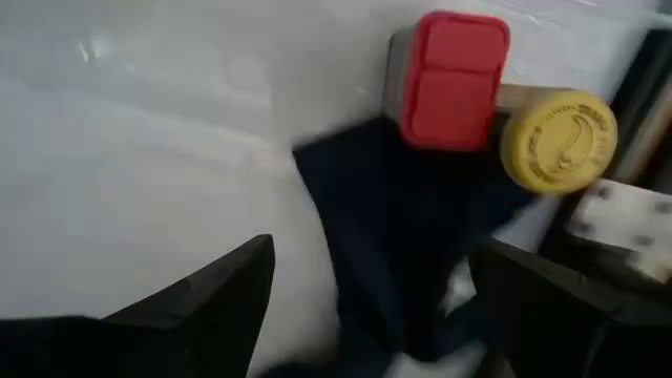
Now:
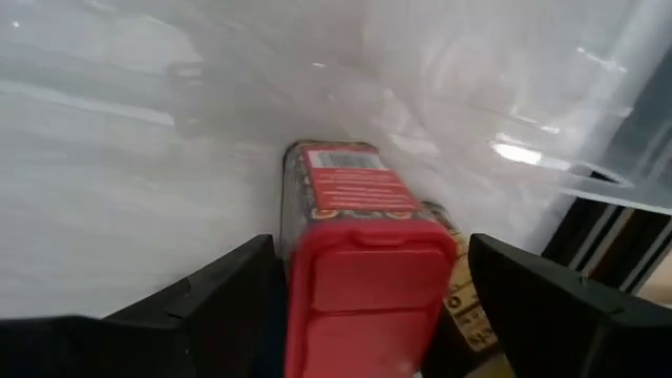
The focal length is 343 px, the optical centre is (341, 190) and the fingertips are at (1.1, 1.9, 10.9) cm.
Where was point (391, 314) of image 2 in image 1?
[470, 74]
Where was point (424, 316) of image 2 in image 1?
[490, 81]
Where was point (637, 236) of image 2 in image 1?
out of view
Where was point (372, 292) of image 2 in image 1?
[459, 54]
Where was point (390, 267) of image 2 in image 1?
[470, 36]
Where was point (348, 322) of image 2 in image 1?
[443, 77]
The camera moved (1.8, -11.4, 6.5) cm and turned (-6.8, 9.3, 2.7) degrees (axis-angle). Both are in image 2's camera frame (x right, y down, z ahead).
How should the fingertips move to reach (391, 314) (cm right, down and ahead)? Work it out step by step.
Same point in image 1: (470, 74)
Lens distortion: small
Without the rotation = (470, 74) rotated by (6.8, -9.3, -2.7) degrees = (408, 28)
Parallax in y = 28 − 314 = -286 px
Pixels from centre = 28 − 190 = -162 px
Depth = (focal length × move down − pixels from centre × move ahead) / parallax = (343 × (-11.4) − (-162) × 6.5) / (-286) = (-3910.2 − (-1053)) / (-286) = -2857.2 / (-286) = 10.0 cm
Right of the camera = (x − centre x) × depth / focal length = (391 − 341) × 10.0 / 343 = 1.5 cm
Down from the camera = (y − centre y) × depth / focal length = (314 − 190) × 10.0 / 343 = 3.6 cm
From the fingertips = (right, down, depth) − fingertips = (1.5, 3.6, 10.0) − (1.1, 1.9, 10.9) = (0.4, 1.7, -0.9) cm
Between the fingers? maybe
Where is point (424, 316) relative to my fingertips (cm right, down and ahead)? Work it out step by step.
Same point in image 1: (490, 81)
Lens distortion: small
Without the rotation = (490, 81) rotated by (6.8, -9.3, -2.7) degrees = (427, 36)
Parallax in y = 36 − 316 = -280 px
Pixels from centre = 36 − 190 = -154 px
Depth = (focal length × move down − pixels from centre × move ahead) / parallax = (343 × (-11.4) − (-154) × 6.5) / (-280) = (-3910.2 − (-1001)) / (-280) = -2909.2 / (-280) = 10.4 cm
Right of the camera = (x − centre x) × depth / focal length = (424 − 341) × 10.4 / 343 = 2.5 cm
Down from the camera = (y − centre y) × depth / focal length = (316 − 190) × 10.4 / 343 = 3.8 cm
From the fingertips = (right, down, depth) − fingertips = (2.5, 3.8, 10.4) − (1.1, 1.9, 10.9) = (1.4, 1.9, -0.5) cm
Between the fingers? maybe
